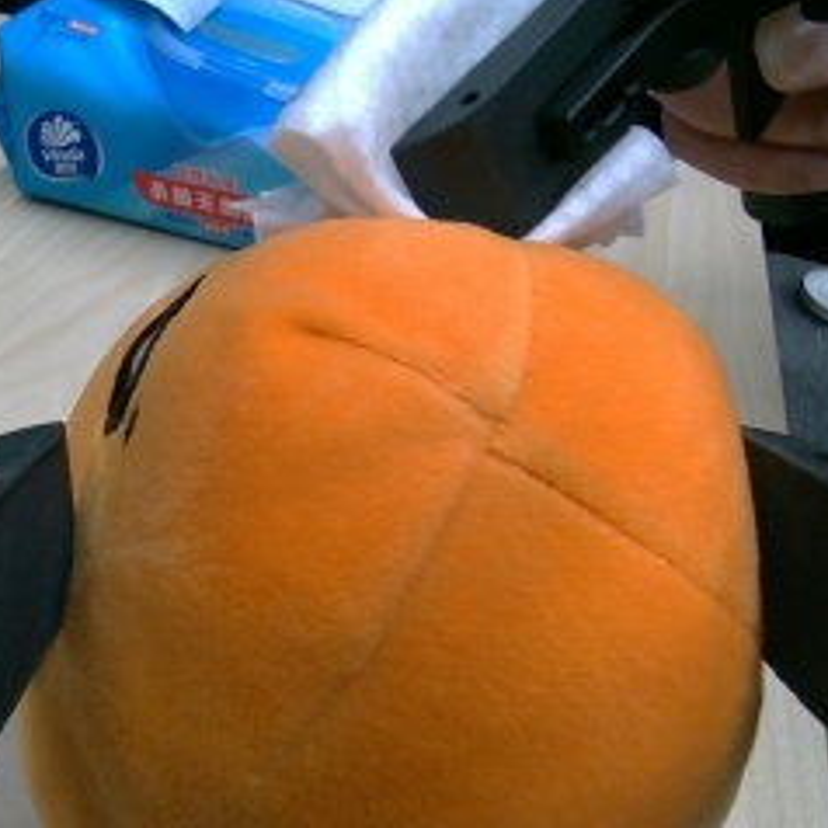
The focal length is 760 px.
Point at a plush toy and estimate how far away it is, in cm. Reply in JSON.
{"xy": [412, 627], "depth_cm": 7.2}
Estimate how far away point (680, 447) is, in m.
0.077
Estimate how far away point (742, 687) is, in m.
0.076
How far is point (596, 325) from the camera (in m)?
0.082
